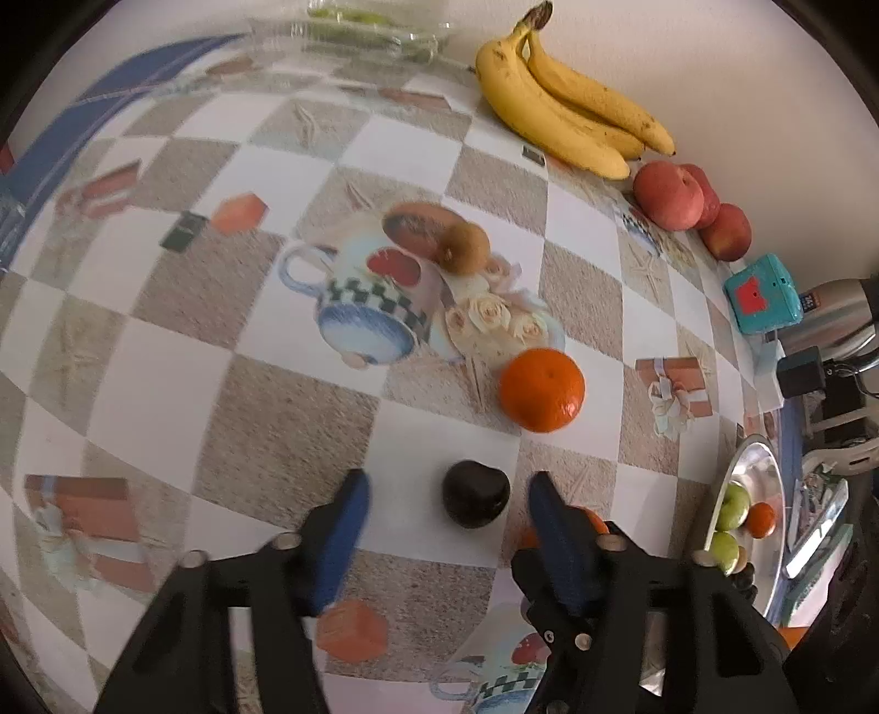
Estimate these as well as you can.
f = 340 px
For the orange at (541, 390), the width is 0.04 metres.
